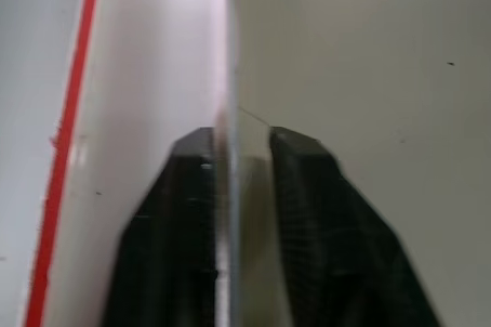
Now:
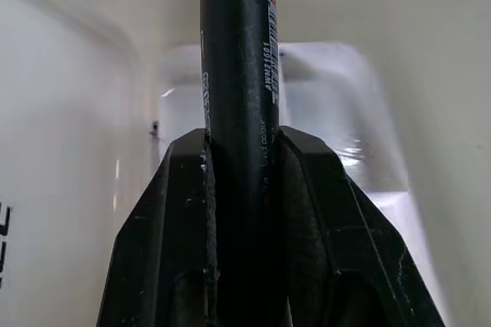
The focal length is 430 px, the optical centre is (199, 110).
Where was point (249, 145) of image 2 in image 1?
moved
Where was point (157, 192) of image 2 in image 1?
on the gripper
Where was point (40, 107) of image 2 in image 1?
out of view
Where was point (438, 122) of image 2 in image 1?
out of view
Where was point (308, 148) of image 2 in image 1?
on the gripper
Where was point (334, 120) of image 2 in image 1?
out of view
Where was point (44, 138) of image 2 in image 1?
out of view
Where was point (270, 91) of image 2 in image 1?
moved
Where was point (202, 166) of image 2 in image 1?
on the gripper
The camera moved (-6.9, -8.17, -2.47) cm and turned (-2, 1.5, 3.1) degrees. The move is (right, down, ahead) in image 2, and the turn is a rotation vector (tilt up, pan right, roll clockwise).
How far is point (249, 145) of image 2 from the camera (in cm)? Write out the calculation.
In image 1: it moved, so can't triangulate
Depth ≈ 8.6 cm
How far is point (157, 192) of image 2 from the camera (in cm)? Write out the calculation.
In image 1: it moves with the camera, so can't triangulate
Depth ≈ 7.3 cm
